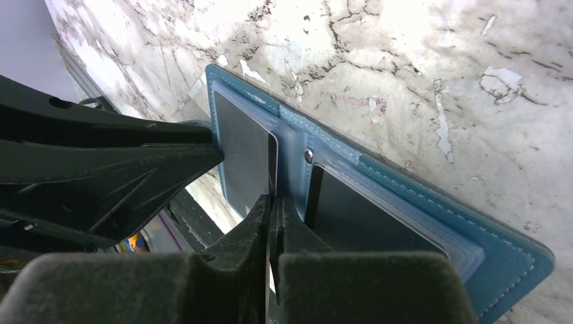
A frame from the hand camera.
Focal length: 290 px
(1) For my depth test, please say which of the black card seen at (365, 219) and the grey card seen at (246, 158) is the farther object.
a. the grey card
b. the black card
Solution: a
(2) Find the distance between the surface at (190, 211) and the camera.
a. 50 cm
b. 21 cm
c. 77 cm
d. 33 cm
Solution: d
(3) Find the distance between the surface at (344, 126) and the camera.
a. 7 cm
b. 5 cm
c. 15 cm
d. 11 cm
Solution: d
